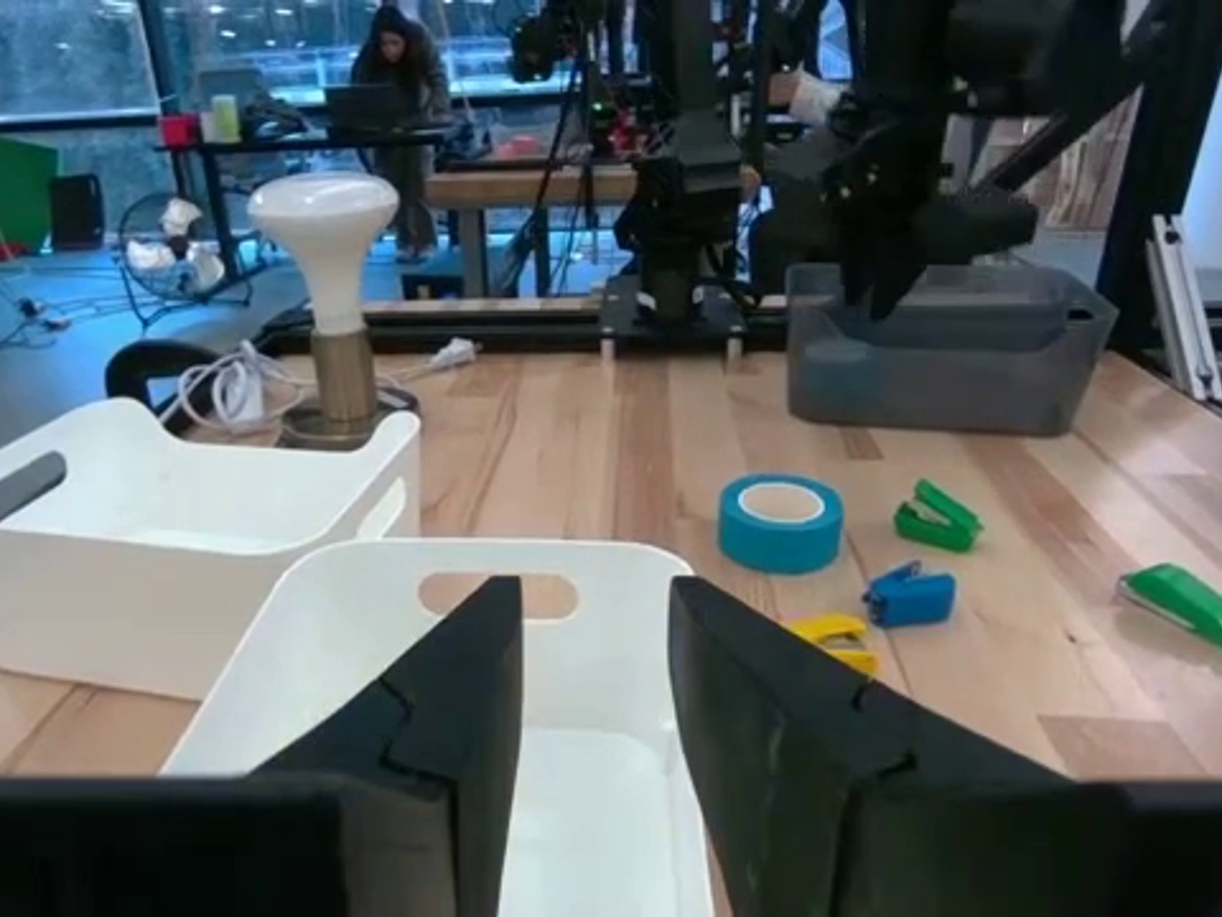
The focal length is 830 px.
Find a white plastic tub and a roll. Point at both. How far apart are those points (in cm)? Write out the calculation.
White plastic tub: at (103, 576), depth ≈ 31.4 cm
Roll: at (777, 508), depth ≈ 42.2 cm
Difference in the image plane ≈ 29.1 cm
Depth difference = 42.2 - 31.4 = 10.8 cm
Distance = √(difference in the image plane² + depth difference²) = √(29.1² + 10.8²) = 31.0 cm
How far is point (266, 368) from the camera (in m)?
0.638
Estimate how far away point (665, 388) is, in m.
0.645
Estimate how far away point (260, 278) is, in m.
3.804
